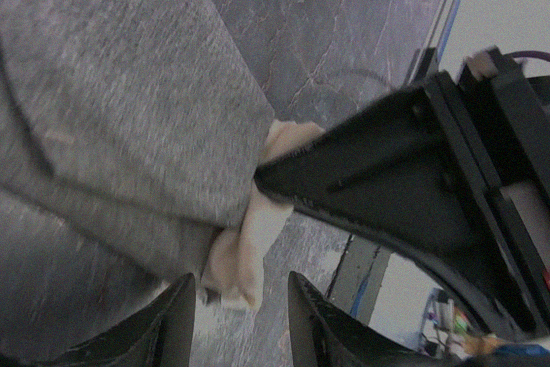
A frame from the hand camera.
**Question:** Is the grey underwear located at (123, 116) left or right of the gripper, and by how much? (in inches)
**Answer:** Maybe 1.5 inches to the left.

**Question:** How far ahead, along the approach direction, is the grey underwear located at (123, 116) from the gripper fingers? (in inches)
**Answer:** Close to 1.1 inches.

